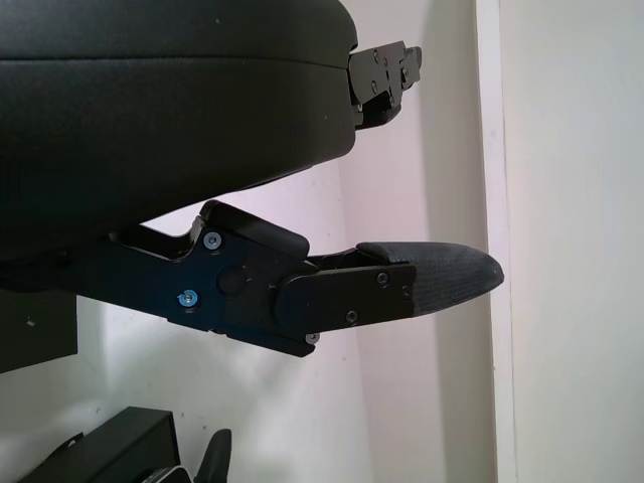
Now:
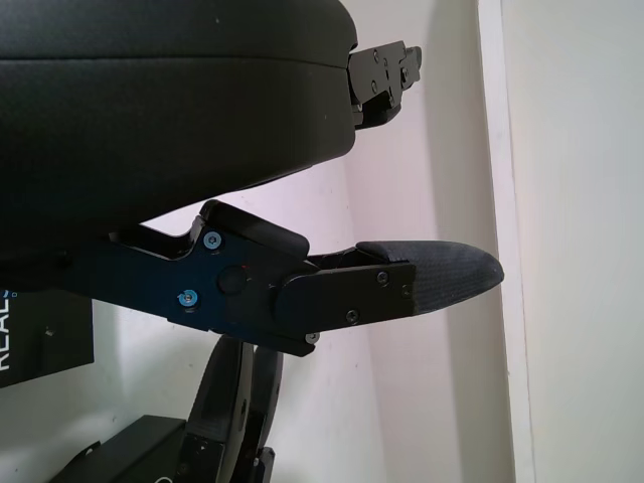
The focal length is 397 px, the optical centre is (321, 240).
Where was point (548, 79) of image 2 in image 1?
[542, 81]
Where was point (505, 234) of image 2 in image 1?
[495, 233]
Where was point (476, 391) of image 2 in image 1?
[462, 387]
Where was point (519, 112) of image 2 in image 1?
[513, 112]
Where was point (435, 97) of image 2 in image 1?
[430, 94]
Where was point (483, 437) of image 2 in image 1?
[468, 431]
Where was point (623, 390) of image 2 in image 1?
[603, 387]
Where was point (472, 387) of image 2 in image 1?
[458, 383]
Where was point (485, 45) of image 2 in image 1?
[481, 45]
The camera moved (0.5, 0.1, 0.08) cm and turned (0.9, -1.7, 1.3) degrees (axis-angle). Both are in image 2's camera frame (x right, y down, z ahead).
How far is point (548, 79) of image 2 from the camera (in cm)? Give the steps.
Same point in image 1: (542, 81)
Lens distortion: small
Without the rotation = (542, 81) rotated by (-0.9, 1.7, -1.3) degrees = (553, 80)
Shift in x = 553 - 548 = 5 px, too small to triangulate
Depth by eye ≈ 46.8 cm
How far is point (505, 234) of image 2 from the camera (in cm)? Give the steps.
Same point in image 1: (495, 233)
Lens distortion: small
Without the rotation = (495, 233) rotated by (-0.9, 1.7, -1.3) degrees = (509, 235)
Shift in x = 509 - 505 = 4 px, too small to triangulate
Depth by eye ≈ 48.5 cm
